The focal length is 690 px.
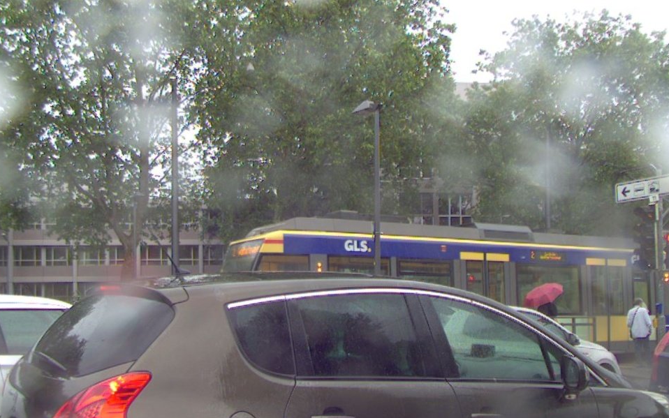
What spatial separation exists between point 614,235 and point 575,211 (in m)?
29.4

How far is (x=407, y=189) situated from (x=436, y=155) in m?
6.13

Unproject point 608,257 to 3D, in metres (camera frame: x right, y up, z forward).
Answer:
(7.27, -1.30, 19.40)

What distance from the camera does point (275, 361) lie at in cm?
292

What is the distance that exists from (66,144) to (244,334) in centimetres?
3103

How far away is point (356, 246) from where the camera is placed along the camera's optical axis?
1511 cm

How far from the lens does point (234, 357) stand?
2730mm

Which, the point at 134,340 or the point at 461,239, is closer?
the point at 134,340

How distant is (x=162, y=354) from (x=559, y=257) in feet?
55.9

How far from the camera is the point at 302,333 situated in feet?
9.54

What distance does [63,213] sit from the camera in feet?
118

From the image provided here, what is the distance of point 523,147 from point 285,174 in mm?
19503

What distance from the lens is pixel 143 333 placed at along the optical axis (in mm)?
2577

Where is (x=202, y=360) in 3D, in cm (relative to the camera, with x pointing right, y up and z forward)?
(-52, -57, 264)

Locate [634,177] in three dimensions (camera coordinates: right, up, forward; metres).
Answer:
(7.02, 0.65, 17.44)

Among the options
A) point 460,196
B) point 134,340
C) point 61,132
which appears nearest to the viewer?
point 134,340

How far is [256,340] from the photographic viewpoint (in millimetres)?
2859

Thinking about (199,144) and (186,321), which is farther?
(199,144)

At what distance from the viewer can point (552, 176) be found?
47.8 meters

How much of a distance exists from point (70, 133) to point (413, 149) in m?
22.3

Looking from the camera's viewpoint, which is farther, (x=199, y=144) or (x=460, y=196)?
(x=460, y=196)

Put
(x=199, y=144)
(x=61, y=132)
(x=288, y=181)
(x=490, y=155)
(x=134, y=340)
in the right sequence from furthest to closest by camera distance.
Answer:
1. (x=490, y=155)
2. (x=199, y=144)
3. (x=288, y=181)
4. (x=61, y=132)
5. (x=134, y=340)

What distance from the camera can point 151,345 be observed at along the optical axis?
100 inches
